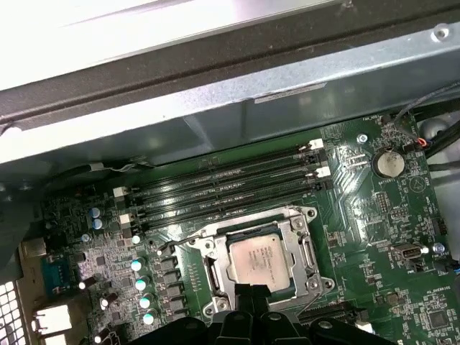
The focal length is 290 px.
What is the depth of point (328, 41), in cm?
7.4
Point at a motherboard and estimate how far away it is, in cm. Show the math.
Position in the image: (323, 215)
Edge pixels: (44, 229), (445, 229)
Size in the image = 445 - 44 = 401 px
Real size ≈ 30.6 cm
Depth = focal length * real size / size in the image = 290 * 30.6 / 401 = 22.1 cm
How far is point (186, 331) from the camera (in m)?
0.095
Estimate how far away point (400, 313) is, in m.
0.214
